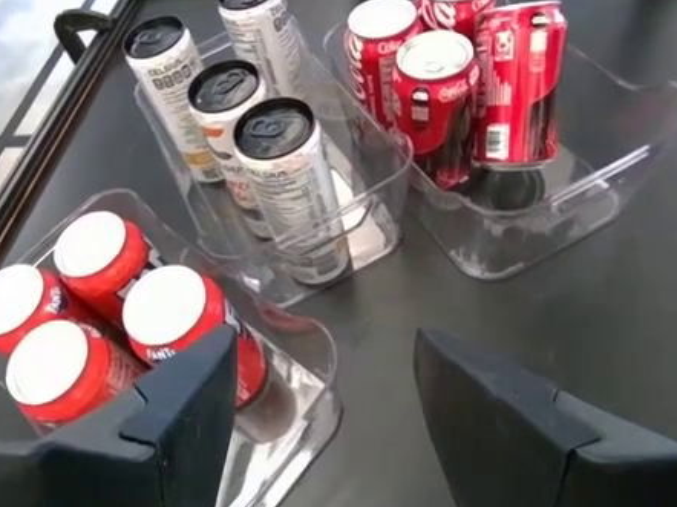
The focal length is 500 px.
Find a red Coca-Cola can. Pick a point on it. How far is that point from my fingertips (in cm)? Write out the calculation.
Where the fingertips would meet: at (326, 352), depth ≈ 11.0 cm
Red Coca-Cola can: at (437, 71), depth ≈ 35.2 cm
Forward = object depth − fingertip depth = 35.2 − 11.0 = 24.2 cm
Right of the fingertips ≈ 10.1 cm
Down from the fingertips ≈ -15.8 cm
Total distance = √(forward² + right² + down²) = √(24.2² + 10.1² + (-15.8)²) = 30.6 cm
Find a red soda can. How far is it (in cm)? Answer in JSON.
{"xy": [69, 369], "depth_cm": 29.2}
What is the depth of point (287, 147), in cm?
30.5
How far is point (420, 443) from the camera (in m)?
0.349
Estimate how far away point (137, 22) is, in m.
0.746
